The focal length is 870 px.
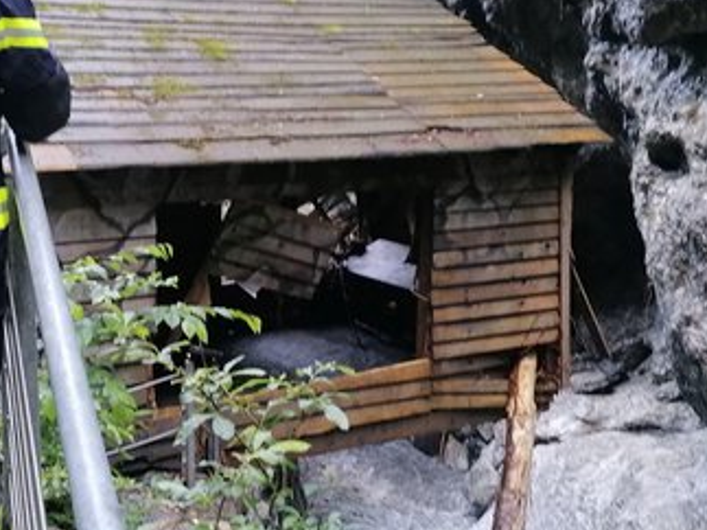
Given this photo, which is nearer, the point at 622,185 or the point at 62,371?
the point at 62,371

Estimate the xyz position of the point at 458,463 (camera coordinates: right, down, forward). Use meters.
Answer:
(1.40, 2.68, 11.98)

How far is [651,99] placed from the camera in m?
8.68

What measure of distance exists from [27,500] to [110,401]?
919 millimetres

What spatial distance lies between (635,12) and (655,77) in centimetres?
70

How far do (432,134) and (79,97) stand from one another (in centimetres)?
305

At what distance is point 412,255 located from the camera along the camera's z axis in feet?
37.4

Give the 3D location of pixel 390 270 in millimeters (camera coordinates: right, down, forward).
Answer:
(466, 67, 11444)

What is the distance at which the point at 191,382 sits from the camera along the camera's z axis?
2.81 m

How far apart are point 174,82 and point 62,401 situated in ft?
22.0

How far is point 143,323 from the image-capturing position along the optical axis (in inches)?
112

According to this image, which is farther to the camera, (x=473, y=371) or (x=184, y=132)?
(x=473, y=371)

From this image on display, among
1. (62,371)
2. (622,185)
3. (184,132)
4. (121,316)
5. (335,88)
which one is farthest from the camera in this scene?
(622,185)

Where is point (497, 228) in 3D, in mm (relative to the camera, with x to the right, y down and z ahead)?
(1391, -356, 8623)

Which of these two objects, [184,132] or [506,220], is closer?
[184,132]

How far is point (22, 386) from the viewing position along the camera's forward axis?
213 cm

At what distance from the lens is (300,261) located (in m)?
9.42

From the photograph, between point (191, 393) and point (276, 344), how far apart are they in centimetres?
715

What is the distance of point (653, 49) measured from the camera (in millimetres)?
8668

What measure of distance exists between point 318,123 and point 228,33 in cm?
198

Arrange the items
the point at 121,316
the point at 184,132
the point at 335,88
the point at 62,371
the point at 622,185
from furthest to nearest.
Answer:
the point at 622,185 → the point at 335,88 → the point at 184,132 → the point at 121,316 → the point at 62,371

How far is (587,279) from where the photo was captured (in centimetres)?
1258

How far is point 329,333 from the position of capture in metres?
10.5
